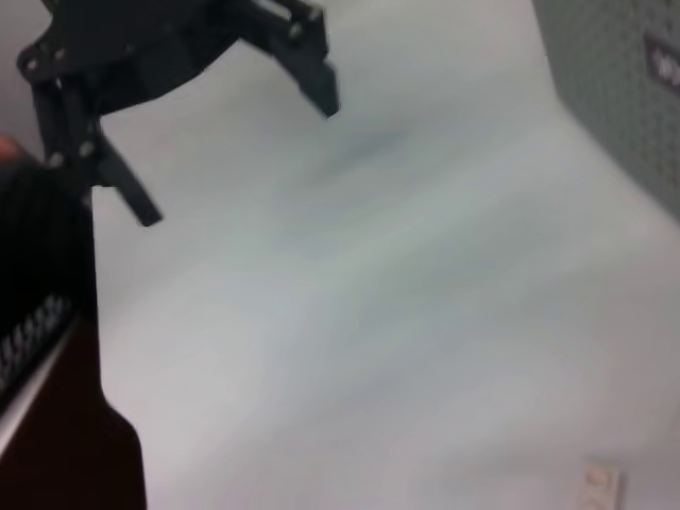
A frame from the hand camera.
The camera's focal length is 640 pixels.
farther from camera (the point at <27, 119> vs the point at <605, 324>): The point at <27, 119>
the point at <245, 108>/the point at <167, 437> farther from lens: The point at <245, 108>
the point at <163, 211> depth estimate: 50.6 centimeters
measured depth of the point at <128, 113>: 62.9 centimeters
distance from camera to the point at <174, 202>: 50.6 centimeters
